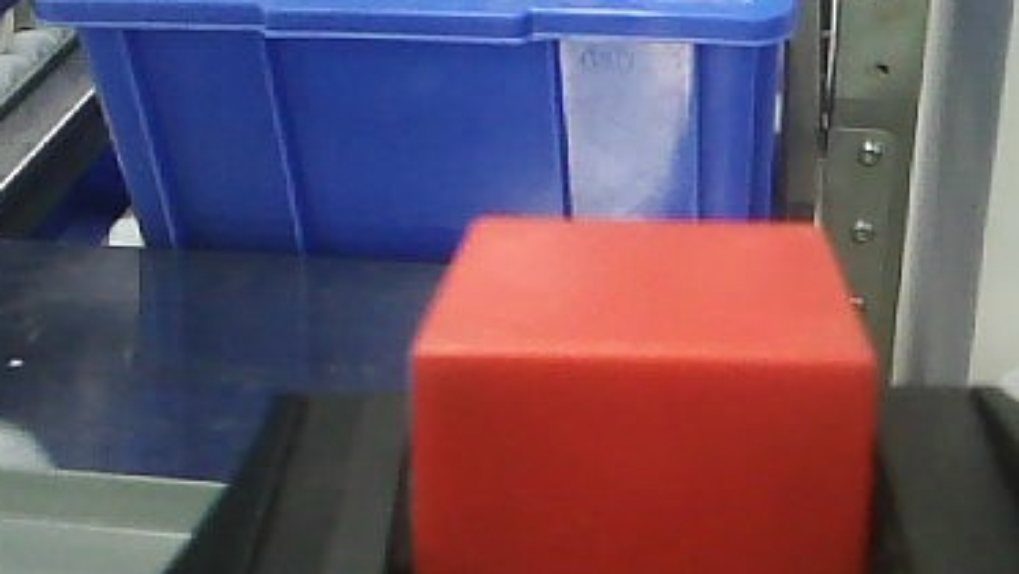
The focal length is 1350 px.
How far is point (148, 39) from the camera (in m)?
0.62
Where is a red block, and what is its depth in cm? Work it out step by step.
Position in the image: (646, 400)
Endpoints: (414, 490), (870, 499)
Apparent span = sqrt((870 - 414)**2 + (499 - 490)**2) = 456 px
Real span ~ 3.1 cm
Depth = focal length * real span / apparent span = 1350 * 3.1 / 456 = 9.2 cm
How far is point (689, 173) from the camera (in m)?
0.63
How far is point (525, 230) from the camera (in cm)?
11.3
